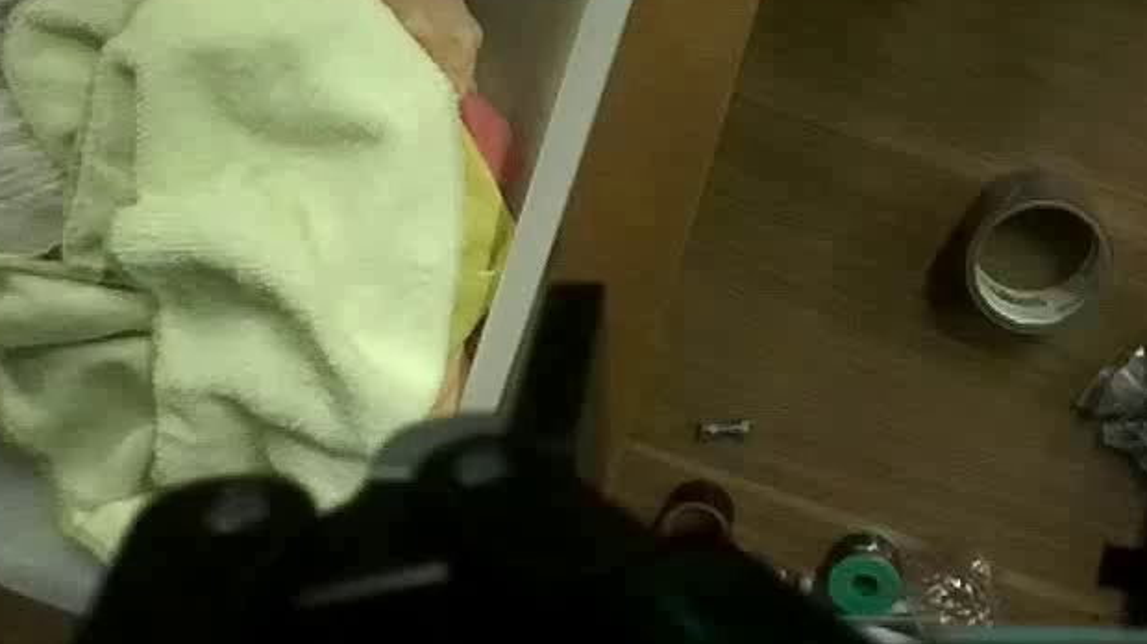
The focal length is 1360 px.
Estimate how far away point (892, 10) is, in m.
0.808
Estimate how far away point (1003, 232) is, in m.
0.832
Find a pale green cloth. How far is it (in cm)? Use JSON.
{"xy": [224, 337], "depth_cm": 48.9}
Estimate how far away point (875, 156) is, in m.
0.838
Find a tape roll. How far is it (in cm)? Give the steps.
Pixel: (1031, 226)
Opposite edges: (994, 182), (1063, 321)
Size in pixels = sqrt((1063 - 994)**2 + (321 - 182)**2) = 155 px
Real size ~ 9.6 cm
Depth = focal length * real size / size in pixels = 1360 * 9.6 / 155 = 84.2 cm
